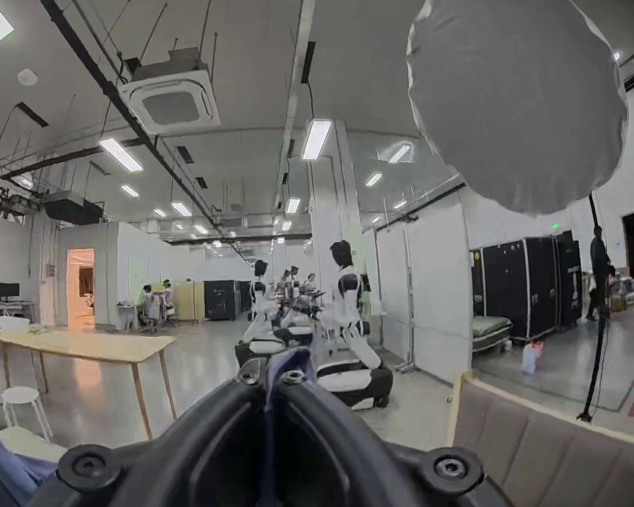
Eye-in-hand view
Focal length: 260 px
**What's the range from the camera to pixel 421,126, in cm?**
91.9 cm

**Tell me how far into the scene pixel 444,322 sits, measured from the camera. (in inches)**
94.0 in

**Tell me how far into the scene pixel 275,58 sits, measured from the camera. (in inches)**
148.5 in

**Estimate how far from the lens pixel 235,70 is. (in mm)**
3905 mm

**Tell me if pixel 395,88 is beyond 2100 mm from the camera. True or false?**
True

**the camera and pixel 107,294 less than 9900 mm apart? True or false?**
True

